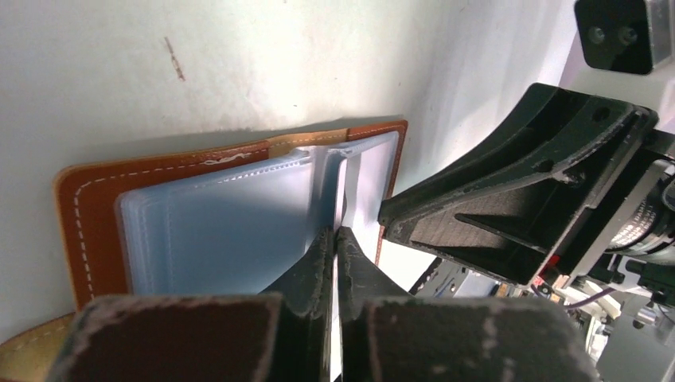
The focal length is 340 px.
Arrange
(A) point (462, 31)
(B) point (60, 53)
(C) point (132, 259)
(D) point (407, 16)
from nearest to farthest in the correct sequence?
(B) point (60, 53)
(C) point (132, 259)
(D) point (407, 16)
(A) point (462, 31)

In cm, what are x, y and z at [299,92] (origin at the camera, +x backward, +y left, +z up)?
(-12.3, 1.4, 3.6)

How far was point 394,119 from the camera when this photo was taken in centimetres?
18.3

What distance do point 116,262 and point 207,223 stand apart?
0.025m

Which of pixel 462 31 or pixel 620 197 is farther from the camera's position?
pixel 462 31

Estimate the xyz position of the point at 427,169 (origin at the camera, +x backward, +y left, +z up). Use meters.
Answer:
(-0.244, -0.063, 0.017)

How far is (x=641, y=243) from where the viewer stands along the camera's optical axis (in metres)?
0.192

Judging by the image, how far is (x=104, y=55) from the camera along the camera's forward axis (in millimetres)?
74

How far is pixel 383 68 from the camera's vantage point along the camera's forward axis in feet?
0.519

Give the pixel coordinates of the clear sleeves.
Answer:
(215, 230)

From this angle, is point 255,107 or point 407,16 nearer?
point 255,107

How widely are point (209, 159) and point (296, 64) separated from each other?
4.4cm

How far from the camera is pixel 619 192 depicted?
16.4cm

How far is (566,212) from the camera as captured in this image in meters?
0.167

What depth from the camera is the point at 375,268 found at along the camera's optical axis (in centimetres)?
9.5

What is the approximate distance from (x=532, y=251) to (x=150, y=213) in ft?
0.583

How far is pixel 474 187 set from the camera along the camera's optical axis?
16.9cm

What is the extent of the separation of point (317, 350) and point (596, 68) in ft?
0.766
